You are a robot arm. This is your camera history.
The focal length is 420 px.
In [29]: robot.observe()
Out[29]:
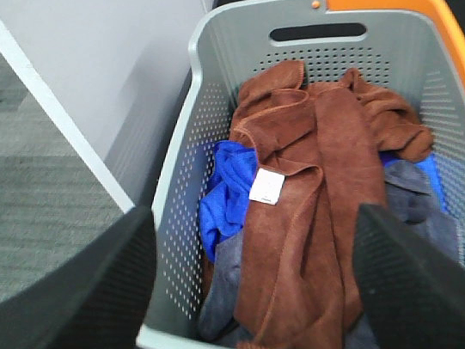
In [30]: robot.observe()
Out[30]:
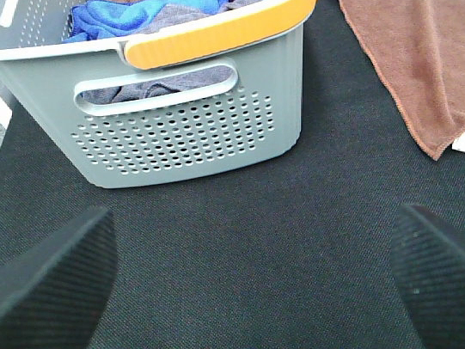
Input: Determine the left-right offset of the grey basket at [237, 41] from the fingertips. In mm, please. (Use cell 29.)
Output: left 13 mm
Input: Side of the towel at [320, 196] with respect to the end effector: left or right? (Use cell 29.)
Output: right
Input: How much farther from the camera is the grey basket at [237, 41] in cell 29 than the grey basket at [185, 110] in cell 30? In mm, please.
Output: 174 mm
